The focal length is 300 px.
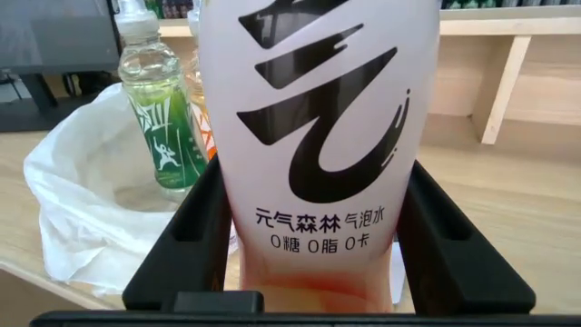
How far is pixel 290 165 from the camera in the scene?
0.071m

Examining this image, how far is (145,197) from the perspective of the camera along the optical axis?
397 mm

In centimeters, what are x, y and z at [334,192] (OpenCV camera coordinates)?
(1.2, 0.7, 7.5)

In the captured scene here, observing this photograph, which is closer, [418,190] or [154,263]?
[154,263]

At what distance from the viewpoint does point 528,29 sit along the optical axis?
0.361m

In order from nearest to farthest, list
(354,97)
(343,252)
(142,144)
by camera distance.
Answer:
(354,97)
(343,252)
(142,144)

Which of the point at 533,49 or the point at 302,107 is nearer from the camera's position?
the point at 302,107

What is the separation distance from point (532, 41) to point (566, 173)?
20.2 centimetres

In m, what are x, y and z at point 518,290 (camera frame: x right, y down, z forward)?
(0.050, 0.027, 0.064)

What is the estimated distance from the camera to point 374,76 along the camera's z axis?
0.061 meters

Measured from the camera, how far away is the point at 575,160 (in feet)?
1.372

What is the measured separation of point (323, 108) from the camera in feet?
0.208

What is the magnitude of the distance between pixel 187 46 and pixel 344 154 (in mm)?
707

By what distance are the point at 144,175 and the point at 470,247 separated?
43.7cm

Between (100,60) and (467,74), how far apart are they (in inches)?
28.15

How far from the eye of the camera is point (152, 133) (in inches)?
13.81

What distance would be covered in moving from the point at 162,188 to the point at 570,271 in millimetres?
455

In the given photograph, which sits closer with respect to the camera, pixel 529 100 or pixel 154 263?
pixel 154 263

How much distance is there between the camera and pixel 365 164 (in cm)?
7.2

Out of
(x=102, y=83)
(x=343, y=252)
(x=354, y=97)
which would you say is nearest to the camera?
(x=354, y=97)

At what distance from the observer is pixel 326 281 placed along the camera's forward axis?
0.093 meters

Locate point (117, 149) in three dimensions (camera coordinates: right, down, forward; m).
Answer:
(-0.235, -0.021, 0.408)

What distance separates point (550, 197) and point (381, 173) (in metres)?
0.415
